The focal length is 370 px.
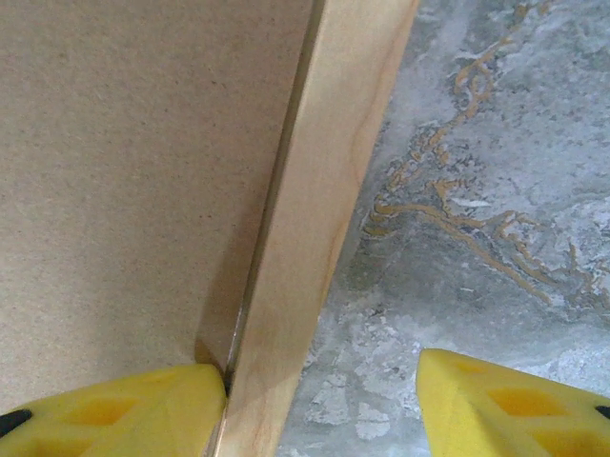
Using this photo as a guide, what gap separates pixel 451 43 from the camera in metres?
0.080

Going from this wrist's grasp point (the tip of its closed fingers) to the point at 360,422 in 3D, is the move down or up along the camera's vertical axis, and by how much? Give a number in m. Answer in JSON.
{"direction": "down", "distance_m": 0.026}

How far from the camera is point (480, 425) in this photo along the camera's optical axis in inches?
2.43

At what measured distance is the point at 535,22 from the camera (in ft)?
0.264

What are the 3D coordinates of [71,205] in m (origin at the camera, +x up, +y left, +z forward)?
(0.005, 0.048, 0.076)

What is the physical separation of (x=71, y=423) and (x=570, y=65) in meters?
0.125

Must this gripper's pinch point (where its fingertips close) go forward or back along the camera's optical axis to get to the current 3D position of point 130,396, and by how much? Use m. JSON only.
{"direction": "back", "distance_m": 0.023}

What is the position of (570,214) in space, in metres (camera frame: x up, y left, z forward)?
(0.004, -0.072, 0.101)

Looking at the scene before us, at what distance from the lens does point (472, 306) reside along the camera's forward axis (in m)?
0.107

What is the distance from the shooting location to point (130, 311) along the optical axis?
8.7 centimetres

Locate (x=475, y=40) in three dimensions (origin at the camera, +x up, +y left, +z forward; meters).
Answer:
(0.041, -0.037, 0.080)

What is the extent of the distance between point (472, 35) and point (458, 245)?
0.050m

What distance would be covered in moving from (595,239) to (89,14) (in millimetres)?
134

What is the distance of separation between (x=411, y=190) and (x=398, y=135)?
0.014 metres

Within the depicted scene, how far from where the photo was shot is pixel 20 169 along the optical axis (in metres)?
0.073

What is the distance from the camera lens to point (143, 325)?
0.291 feet

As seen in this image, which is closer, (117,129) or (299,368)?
(117,129)

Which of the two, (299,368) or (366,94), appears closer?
(366,94)

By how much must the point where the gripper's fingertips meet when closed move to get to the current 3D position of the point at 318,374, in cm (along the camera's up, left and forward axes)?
(-0.7, -0.3, 1.5)

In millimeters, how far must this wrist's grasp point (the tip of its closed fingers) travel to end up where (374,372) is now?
27

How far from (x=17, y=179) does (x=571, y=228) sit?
0.441ft

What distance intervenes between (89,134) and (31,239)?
0.027 m

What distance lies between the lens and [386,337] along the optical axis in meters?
0.107

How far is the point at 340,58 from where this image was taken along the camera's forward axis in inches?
2.79

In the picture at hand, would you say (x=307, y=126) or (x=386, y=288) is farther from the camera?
(x=386, y=288)
